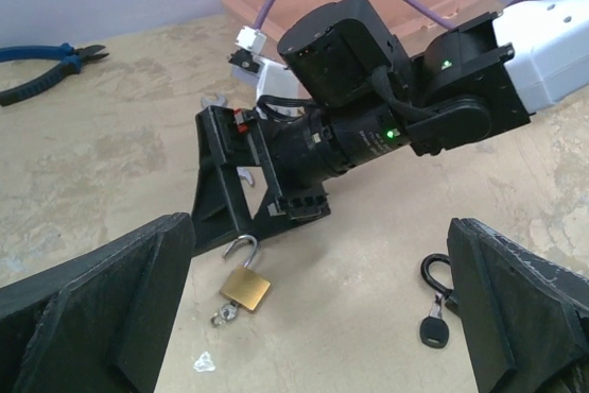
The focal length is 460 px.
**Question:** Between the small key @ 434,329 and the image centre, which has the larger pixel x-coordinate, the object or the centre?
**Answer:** the object

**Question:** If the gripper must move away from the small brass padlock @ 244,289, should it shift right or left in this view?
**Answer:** right

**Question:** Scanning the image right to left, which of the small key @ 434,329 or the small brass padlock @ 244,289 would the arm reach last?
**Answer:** the small brass padlock

